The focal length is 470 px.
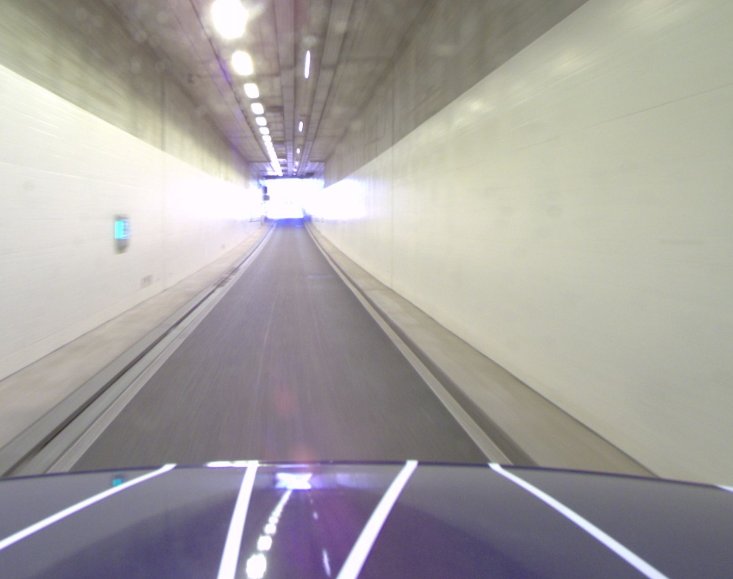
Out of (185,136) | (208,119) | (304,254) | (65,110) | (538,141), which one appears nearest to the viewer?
(538,141)

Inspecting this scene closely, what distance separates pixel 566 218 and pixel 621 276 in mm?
699

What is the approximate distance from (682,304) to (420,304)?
5.25 m

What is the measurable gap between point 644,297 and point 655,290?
0.36 feet

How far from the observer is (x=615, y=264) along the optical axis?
3453mm

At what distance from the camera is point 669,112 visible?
2.91 metres

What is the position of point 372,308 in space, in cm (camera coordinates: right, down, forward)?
(5, 32, 887)

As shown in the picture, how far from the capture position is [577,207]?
149 inches

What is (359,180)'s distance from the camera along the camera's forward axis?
14648mm

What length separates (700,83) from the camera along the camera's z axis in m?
2.70

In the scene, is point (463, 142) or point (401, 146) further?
point (401, 146)

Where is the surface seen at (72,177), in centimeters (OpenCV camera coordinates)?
(-368, -138, 517)

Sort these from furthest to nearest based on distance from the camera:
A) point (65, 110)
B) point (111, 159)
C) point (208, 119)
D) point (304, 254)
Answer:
1. point (304, 254)
2. point (208, 119)
3. point (111, 159)
4. point (65, 110)

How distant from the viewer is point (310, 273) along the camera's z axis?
548 inches

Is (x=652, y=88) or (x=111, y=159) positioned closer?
(x=652, y=88)

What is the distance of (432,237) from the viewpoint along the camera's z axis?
7.29 metres

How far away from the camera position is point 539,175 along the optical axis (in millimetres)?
4241

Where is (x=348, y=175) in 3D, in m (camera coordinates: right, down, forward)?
(-0.68, -4.17, 17.28)

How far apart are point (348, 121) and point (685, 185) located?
46.8 ft

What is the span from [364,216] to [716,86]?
37.3ft

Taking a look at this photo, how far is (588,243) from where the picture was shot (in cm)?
369

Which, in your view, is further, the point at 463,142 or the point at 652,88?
the point at 463,142

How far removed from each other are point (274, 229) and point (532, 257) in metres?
34.6
